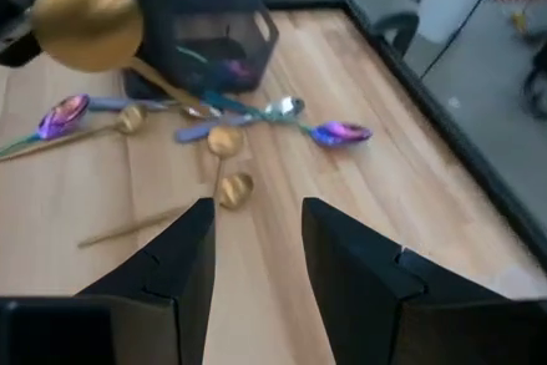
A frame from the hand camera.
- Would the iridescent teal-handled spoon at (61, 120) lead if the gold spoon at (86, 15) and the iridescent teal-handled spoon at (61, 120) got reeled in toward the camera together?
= no
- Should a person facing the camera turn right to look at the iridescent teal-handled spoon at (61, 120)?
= yes
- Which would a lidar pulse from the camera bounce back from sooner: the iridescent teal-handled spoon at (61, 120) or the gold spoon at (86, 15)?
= the gold spoon
